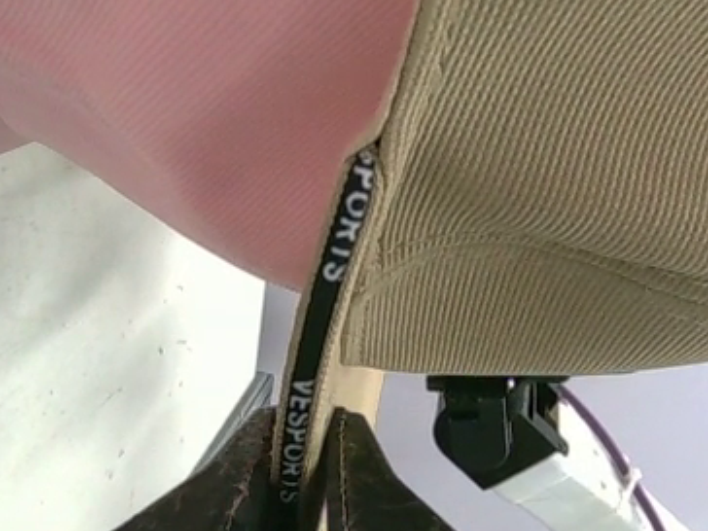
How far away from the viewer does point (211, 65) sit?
10.6cm

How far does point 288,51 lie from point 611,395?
2.569 feet

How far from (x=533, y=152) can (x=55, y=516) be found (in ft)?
1.192

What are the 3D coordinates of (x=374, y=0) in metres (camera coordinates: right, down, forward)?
(0.002, -0.032, 0.096)

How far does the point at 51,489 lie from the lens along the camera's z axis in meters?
0.379

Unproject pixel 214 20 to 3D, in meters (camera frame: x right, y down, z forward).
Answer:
(-0.018, -0.032, 0.102)

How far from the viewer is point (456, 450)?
1.440 feet

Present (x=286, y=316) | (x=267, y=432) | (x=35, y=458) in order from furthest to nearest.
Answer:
1. (x=286, y=316)
2. (x=35, y=458)
3. (x=267, y=432)

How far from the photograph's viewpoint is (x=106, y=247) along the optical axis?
396mm

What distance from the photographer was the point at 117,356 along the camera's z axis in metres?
0.435

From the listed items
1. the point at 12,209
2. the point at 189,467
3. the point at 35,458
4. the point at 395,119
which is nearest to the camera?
the point at 395,119

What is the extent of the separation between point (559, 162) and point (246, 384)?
2.274 ft

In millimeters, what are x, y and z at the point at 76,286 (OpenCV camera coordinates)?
(-135, 11, 370)

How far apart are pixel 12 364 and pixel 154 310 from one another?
0.523 feet

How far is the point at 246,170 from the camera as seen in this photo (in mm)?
115

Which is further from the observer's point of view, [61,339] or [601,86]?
[61,339]

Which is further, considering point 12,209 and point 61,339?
point 61,339

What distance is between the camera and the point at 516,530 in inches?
34.77

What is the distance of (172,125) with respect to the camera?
4.48 inches

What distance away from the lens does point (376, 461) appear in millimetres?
110

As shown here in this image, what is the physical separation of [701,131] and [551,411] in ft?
1.219

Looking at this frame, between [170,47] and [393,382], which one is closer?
[170,47]

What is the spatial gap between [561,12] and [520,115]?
0.045 ft
